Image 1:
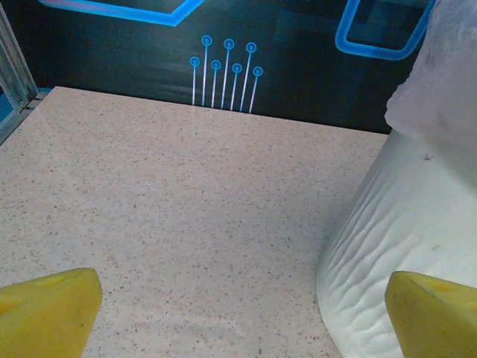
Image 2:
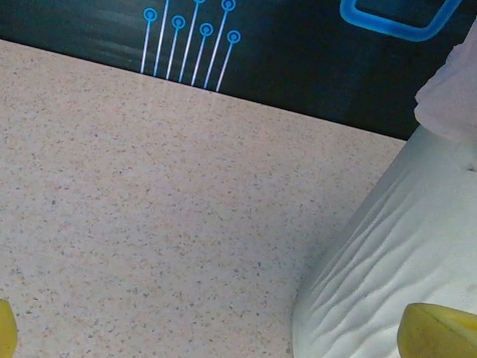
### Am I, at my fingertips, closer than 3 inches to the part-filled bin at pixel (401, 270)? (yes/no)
no

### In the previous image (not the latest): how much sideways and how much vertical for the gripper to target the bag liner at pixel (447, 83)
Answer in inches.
Jog 3.9 inches right and 2.0 inches up.

